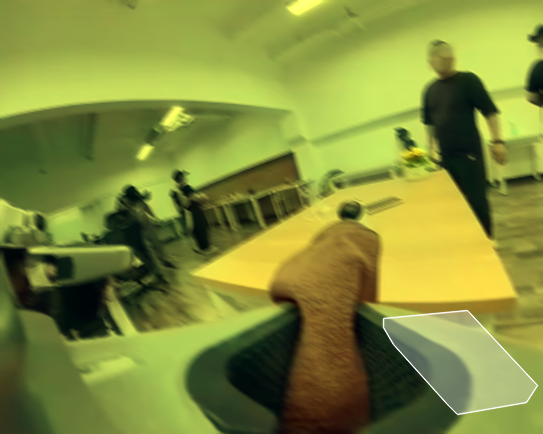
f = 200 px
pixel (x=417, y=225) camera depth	1.4 ft
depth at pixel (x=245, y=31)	7.9 ft
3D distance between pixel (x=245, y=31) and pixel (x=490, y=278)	11.9 ft
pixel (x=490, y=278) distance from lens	0.6 ft
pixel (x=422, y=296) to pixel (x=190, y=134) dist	22.9 ft
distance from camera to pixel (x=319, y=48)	9.6 ft
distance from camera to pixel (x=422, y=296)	0.7 ft
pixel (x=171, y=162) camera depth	22.4 ft
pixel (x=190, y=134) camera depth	20.0 ft
